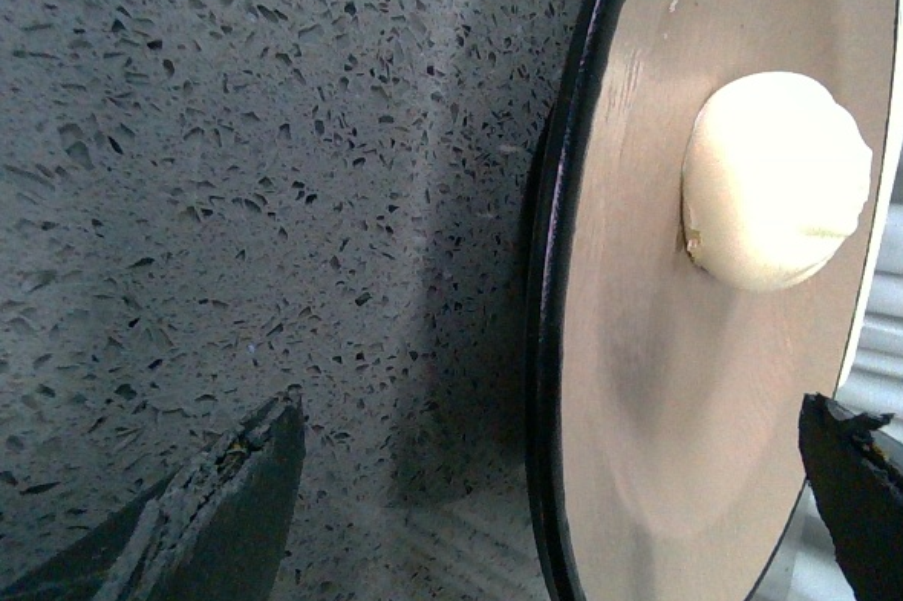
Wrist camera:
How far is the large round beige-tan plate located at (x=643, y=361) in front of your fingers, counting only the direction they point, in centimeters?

roughly 5.3 cm

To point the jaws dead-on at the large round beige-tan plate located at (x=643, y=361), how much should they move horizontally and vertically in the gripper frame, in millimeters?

right 33 mm and down 31 mm

